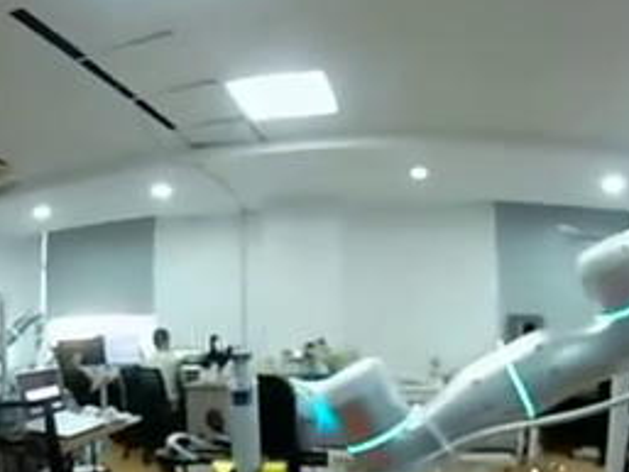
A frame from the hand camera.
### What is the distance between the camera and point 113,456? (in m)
about 4.18 meters

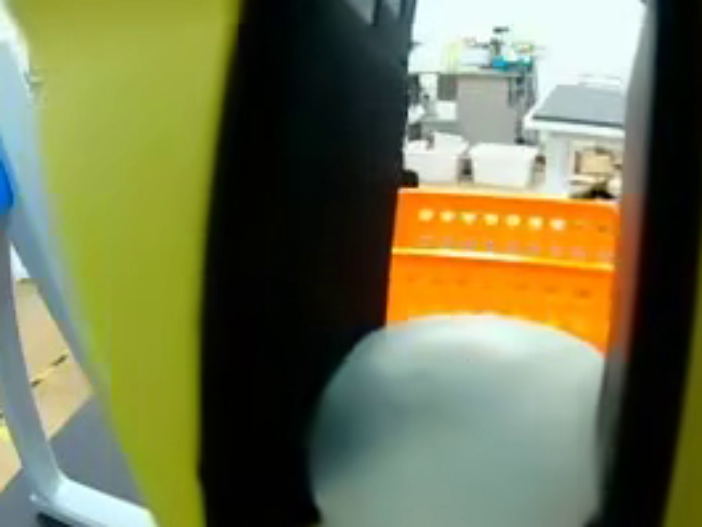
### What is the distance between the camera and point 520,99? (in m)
about 3.72 meters

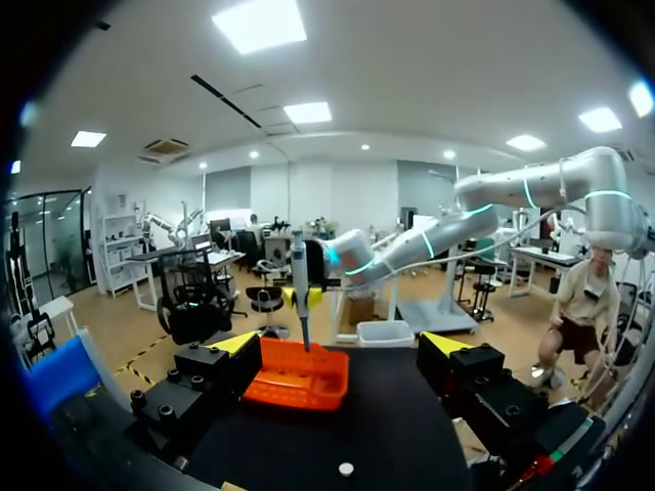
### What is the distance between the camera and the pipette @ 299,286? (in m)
about 0.34 meters

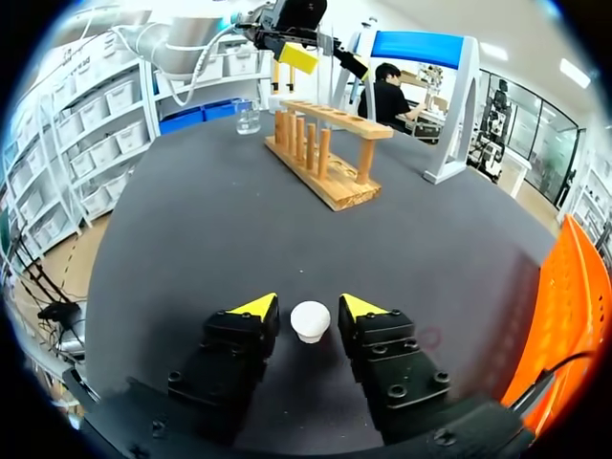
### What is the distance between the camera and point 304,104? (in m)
about 0.28 meters

